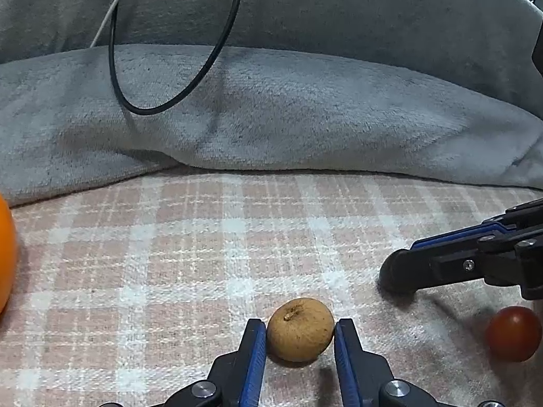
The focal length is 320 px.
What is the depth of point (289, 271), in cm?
15.5
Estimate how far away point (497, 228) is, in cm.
12.8
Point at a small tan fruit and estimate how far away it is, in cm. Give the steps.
Pixel: (299, 331)
Edges: (294, 361), (306, 297)
Span in the image = √((306 - 294)² + (361 - 297)²) = 65 px
Actual span ≈ 2.5 cm
Depth = focal length · actual span / span in the image = 320 · 2.5 / 65 = 12.3 cm
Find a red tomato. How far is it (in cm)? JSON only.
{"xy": [513, 333], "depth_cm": 13.6}
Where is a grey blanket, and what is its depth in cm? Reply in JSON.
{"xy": [394, 63], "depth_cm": 22.0}
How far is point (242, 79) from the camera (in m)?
0.164
